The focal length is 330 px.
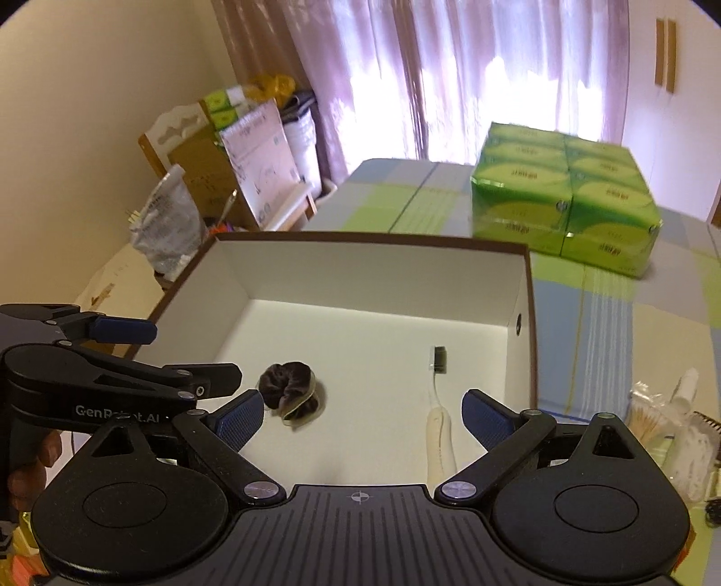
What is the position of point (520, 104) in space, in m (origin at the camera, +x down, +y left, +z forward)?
(-0.824, -0.655, 1.031)

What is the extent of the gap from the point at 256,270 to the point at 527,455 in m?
0.363

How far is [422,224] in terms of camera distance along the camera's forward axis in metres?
0.477

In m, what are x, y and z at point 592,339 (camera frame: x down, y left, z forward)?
(0.029, -0.261, 0.304)

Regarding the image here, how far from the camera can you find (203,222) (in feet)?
3.348

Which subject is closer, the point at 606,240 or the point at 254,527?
the point at 254,527

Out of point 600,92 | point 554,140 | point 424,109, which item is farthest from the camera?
point 424,109

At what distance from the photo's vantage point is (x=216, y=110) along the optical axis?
1.075 m

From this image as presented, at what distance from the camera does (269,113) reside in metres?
1.075

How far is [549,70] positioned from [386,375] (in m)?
1.312

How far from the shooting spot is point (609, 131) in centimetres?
88.4

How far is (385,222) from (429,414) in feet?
1.002

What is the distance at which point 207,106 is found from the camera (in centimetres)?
107.3

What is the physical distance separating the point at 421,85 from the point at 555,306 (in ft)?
3.923

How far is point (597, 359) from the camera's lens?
28.8 centimetres

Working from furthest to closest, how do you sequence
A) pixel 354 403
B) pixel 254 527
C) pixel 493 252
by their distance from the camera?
pixel 354 403, pixel 493 252, pixel 254 527

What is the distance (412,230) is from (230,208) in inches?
31.16

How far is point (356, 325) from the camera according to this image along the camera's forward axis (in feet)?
1.230

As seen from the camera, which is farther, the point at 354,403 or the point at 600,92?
the point at 600,92

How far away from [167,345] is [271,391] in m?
0.116

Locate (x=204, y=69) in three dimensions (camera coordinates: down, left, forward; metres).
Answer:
(-1.295, 0.803, 1.313)

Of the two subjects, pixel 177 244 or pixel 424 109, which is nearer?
pixel 177 244

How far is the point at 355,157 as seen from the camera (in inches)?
59.31
